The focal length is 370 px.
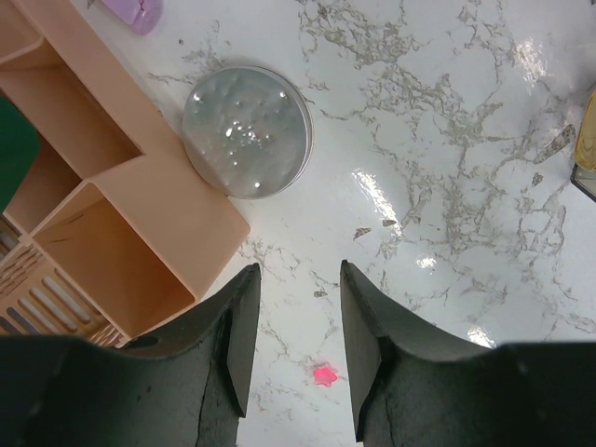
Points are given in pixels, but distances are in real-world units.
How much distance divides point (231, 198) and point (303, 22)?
4.89 inches

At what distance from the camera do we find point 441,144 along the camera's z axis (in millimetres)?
222

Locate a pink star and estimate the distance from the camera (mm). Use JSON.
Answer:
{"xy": [324, 375], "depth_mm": 317}

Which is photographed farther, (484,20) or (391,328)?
(484,20)

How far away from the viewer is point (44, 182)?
0.705ft

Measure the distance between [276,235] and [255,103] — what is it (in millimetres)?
96

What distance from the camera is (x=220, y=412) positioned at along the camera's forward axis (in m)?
0.076

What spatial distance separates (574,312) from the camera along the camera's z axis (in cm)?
25.0

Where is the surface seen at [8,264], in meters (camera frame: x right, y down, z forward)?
(-0.185, 0.025, 0.226)

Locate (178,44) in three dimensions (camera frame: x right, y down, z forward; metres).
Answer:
(-0.078, -0.113, 0.227)

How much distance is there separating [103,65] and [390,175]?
0.631 feet

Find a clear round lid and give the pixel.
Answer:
(247, 129)

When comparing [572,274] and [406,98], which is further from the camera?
[572,274]

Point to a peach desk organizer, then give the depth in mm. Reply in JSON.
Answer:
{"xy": [112, 233], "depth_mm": 244}

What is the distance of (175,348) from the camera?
67mm

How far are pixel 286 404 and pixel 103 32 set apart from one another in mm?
337

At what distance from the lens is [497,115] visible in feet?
0.685

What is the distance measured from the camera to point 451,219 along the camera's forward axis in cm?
24.0

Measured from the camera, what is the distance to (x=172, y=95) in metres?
0.242

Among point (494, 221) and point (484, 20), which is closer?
point (484, 20)
